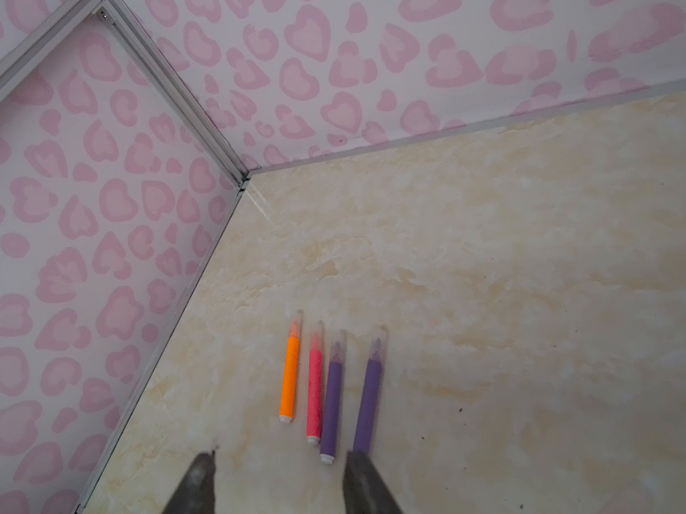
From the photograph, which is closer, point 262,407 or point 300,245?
point 262,407

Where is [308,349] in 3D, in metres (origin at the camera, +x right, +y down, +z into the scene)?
(-0.047, 0.110, 0.471)

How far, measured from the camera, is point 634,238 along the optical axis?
400 millimetres

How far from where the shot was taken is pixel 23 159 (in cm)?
47.5

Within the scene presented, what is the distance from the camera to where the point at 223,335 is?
54.8 centimetres

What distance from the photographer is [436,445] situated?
36.0cm

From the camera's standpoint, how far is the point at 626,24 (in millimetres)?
468

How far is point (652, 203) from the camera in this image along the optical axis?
41.3 cm

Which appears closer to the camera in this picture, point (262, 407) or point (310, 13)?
point (262, 407)

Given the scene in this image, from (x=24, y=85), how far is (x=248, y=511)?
2.028 ft

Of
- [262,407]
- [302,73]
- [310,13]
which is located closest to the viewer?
[262,407]

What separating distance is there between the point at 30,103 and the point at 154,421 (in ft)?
1.58

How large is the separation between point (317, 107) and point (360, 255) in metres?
0.28

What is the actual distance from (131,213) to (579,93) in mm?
690

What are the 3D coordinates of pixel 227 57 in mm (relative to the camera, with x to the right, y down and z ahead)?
(-199, -318, 614)

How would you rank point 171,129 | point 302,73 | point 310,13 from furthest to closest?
point 171,129 > point 302,73 > point 310,13

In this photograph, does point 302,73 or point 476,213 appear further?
point 302,73

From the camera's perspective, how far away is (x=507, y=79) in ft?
1.78

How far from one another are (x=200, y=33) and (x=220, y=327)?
45.4cm

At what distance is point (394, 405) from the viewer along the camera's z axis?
0.39m

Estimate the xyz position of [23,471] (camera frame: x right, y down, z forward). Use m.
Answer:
(-0.472, 0.300, 0.476)

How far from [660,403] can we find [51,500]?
2.473ft

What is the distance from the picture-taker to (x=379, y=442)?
1.242 ft
